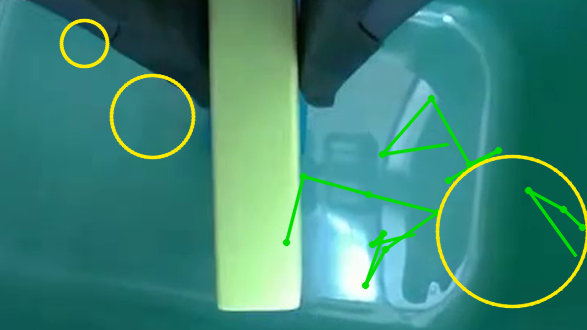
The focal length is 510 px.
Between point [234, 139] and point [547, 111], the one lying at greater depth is point [547, 111].
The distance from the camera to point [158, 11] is 6.8 cm.
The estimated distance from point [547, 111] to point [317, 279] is 8.9 cm.
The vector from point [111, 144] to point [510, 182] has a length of 13.1 cm.
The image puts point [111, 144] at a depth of 16.6 cm.
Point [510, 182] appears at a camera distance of 16.4 cm.
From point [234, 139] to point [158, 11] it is 2.5 cm.
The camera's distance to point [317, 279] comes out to 16.0 cm.
